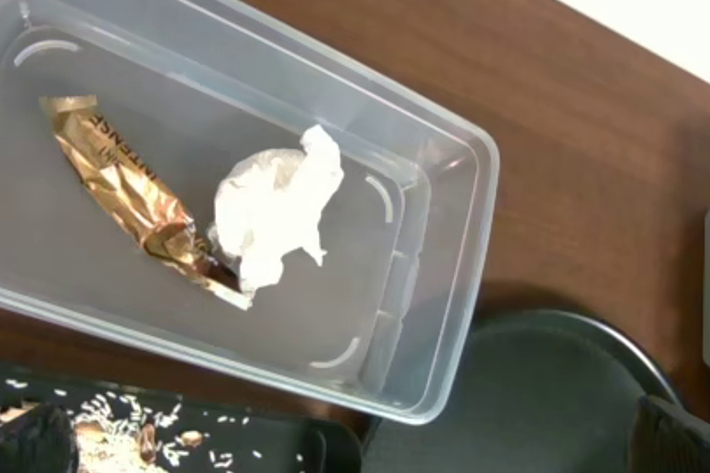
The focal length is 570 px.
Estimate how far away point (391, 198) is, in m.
0.442
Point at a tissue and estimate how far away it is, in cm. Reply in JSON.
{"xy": [281, 183], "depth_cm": 36.3}
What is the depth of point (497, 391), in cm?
45.3
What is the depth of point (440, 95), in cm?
48.6
